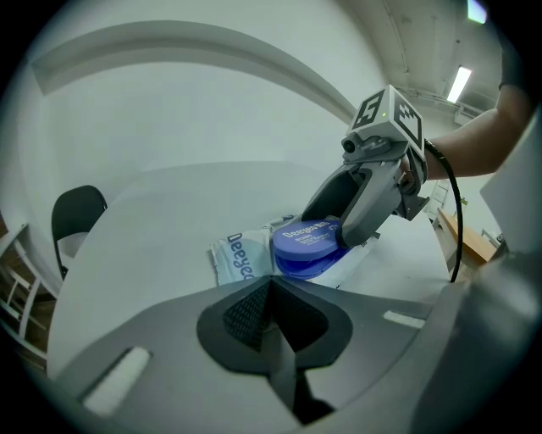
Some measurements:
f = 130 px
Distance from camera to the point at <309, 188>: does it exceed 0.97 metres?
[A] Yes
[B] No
[B] No
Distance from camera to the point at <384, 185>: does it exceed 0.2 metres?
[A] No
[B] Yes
[A] No
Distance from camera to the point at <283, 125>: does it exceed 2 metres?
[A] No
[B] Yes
[A] No
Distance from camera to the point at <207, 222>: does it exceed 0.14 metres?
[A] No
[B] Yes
[B] Yes
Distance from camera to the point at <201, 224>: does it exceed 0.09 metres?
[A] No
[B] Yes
[B] Yes
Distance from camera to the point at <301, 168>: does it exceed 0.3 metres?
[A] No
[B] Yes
[B] Yes
